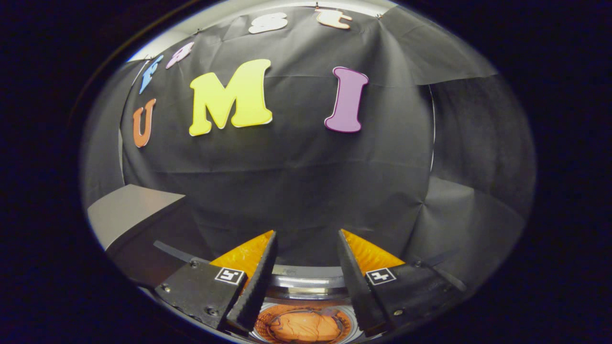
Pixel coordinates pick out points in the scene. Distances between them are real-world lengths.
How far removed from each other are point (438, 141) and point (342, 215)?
52.2 centimetres

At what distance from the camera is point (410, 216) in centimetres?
50.6

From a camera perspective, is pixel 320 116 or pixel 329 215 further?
pixel 329 215

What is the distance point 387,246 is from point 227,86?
3.194 feet

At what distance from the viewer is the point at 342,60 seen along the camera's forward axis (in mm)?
386

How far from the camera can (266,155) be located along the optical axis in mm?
487

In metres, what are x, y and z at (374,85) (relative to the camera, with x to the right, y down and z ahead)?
(0.225, -0.357, 0.422)

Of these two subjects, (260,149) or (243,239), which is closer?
(260,149)

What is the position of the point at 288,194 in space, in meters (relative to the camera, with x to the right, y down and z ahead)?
(-0.076, 0.082, 0.530)

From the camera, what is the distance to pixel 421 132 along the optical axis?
1.475 ft

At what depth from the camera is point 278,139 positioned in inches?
18.60

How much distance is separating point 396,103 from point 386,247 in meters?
0.680

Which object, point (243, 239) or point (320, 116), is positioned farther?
point (243, 239)

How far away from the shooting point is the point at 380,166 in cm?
50.3

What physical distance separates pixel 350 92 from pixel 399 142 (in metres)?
0.260

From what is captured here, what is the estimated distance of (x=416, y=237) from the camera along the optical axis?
480mm

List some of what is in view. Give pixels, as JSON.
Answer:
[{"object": "clothes", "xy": [303, 327]}, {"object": "washing machine", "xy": [306, 282]}, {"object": "grey flat panel", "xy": [129, 215]}]

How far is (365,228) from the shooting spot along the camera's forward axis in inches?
22.71
